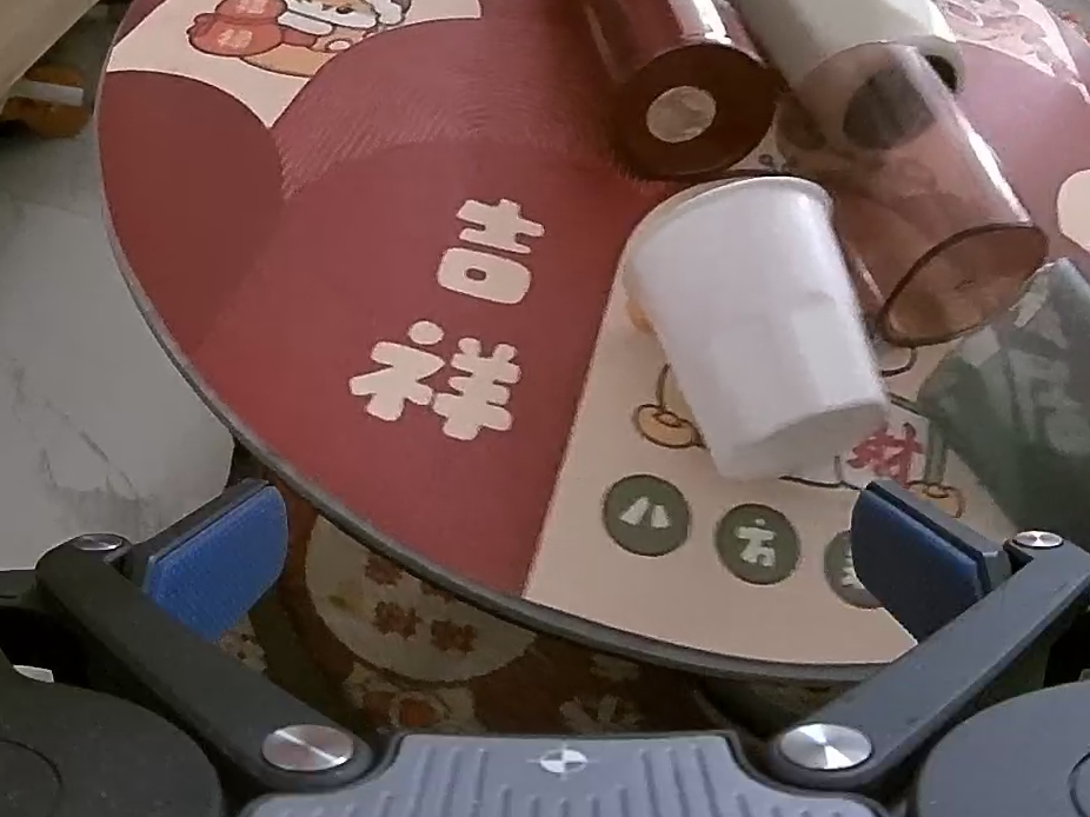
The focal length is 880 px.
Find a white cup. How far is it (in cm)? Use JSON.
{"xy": [751, 323], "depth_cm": 21.9}
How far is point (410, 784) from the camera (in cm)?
5.5
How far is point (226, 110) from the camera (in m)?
0.317
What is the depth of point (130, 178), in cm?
28.5
